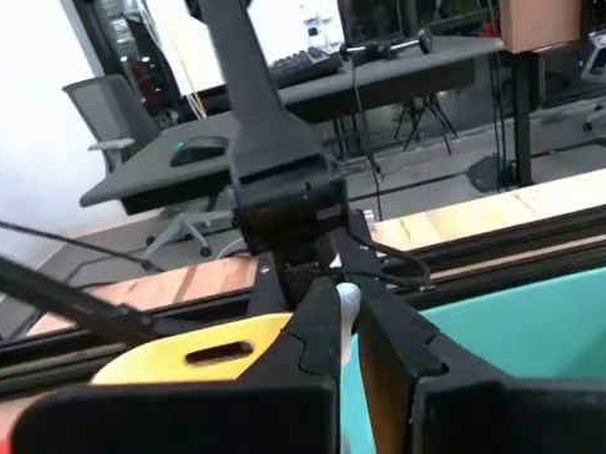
Which is nearer to the camera, would you say: the teal tray at 562,341 or the yellow tray at 202,353?
A: the yellow tray
B: the teal tray
B

How far from the camera would you say the surface at 581,167 is?
A: 223 cm
B: 355 cm
C: 566 cm
A

Please compare the surface at 397,194 and the surface at 553,73 and say which is nearer to the camera.
A: the surface at 397,194
B: the surface at 553,73
A

distance camera the surface at 6,206
A: 88 cm
B: 268 cm
C: 50 cm
D: 153 cm
B

